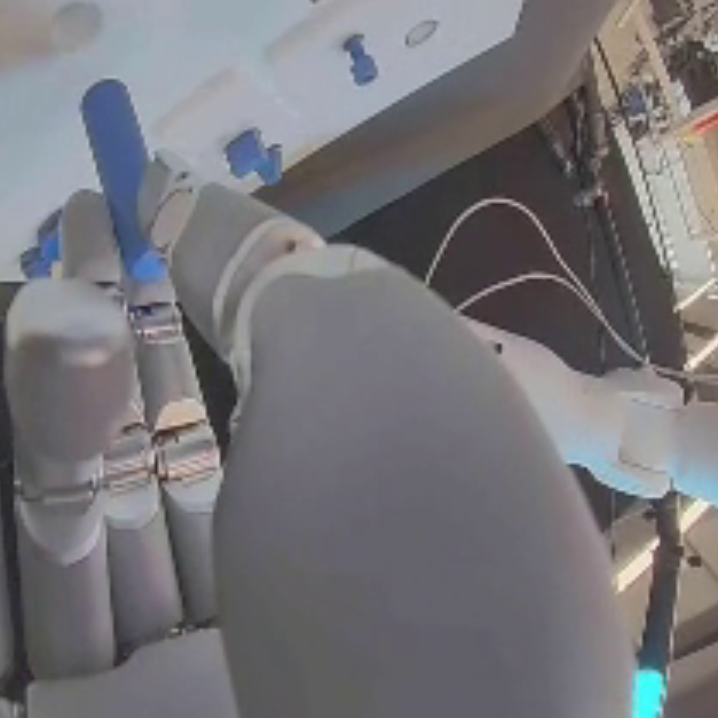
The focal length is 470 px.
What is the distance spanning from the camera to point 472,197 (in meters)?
0.736

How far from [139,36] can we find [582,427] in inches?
18.11

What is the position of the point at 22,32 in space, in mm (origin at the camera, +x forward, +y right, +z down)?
(110, -107, -88)

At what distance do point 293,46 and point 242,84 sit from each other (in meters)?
0.031

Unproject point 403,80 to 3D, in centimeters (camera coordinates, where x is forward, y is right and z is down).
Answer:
(31.2, 3.7, -15.9)

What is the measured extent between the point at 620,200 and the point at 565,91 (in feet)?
2.850

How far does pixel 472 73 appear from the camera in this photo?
0.369 m

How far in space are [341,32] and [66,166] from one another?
151 mm

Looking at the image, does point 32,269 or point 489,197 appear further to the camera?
point 489,197

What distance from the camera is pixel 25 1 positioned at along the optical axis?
101 mm

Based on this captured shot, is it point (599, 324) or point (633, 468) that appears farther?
point (599, 324)

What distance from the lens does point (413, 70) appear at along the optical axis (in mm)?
302

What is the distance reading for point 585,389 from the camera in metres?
0.454

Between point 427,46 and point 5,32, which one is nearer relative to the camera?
point 5,32

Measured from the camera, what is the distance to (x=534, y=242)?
731 mm

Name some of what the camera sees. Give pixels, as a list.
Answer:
- pin (118, 183)

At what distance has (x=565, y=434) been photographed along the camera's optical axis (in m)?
0.445

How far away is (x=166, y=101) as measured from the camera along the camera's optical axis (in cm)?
19.4
